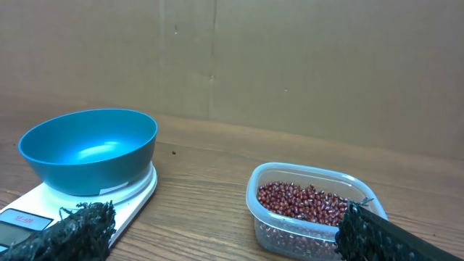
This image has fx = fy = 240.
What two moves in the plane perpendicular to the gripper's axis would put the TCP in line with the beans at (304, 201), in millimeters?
Right: 97 mm, down: 142 mm.
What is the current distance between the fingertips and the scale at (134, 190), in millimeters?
~263 mm.
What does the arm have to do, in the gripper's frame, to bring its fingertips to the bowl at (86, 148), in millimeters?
Left: 234 mm, down: 114 mm, forward: 258 mm.
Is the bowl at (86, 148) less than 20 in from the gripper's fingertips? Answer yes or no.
Yes.
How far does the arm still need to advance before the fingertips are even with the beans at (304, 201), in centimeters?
~16.8 cm.
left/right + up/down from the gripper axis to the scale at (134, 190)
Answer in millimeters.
Left: 131 mm, down: 137 mm.
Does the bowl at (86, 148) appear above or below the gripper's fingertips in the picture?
Above.
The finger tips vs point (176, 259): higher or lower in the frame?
Higher.
